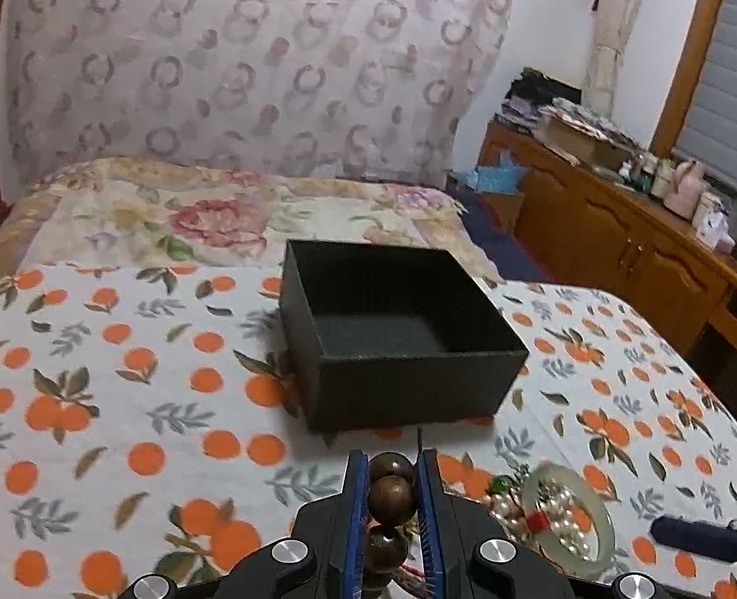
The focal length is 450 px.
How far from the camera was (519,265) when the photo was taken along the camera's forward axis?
1216 mm

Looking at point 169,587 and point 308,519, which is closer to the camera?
point 169,587

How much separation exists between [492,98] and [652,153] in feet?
2.868

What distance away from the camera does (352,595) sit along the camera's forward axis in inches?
2.59

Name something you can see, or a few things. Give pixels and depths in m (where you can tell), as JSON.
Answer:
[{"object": "wooden bead bracelet", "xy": [389, 491]}, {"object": "black box", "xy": [394, 334], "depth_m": 0.344}]

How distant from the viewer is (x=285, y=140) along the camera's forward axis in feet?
6.623

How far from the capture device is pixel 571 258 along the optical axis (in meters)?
1.715

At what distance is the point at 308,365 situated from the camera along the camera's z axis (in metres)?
0.243

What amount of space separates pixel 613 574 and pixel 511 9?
243.0 cm

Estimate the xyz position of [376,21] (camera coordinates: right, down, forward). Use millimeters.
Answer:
(19, -1284, 1800)

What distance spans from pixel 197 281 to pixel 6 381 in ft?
0.565

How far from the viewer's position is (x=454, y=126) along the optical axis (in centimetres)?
215.4

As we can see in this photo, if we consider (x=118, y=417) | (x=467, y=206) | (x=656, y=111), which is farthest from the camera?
(x=656, y=111)

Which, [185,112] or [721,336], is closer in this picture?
[721,336]

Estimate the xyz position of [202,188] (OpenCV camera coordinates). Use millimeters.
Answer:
(-484, -332, 1235)

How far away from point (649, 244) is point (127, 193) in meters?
1.656

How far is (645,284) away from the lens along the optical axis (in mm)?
1368

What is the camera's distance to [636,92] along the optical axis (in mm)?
1761
